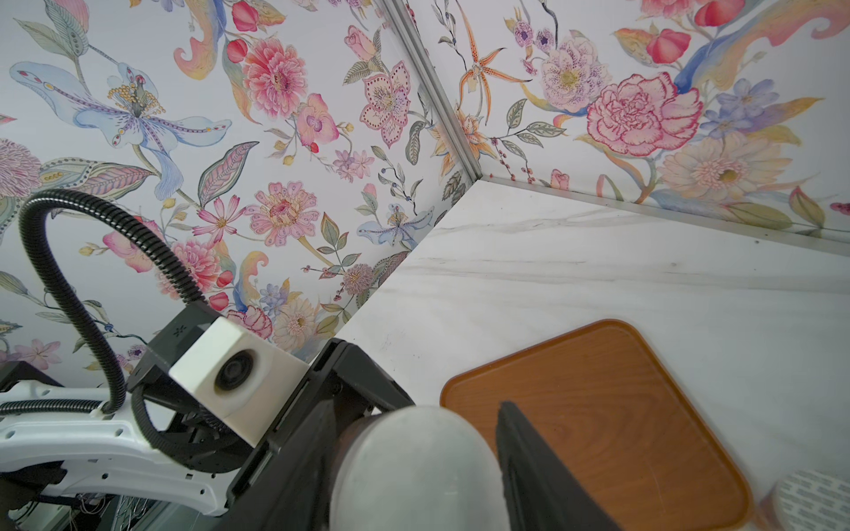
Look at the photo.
What forward advance puts the fingertips level with the wooden tray at (620, 413), in millimetres? Tell me briefly. About 186 mm along the axis.
How should I move, left or right, to get my gripper in line with the wooden tray at (620, 413)? Tell me briefly. Pretty sure it's right.
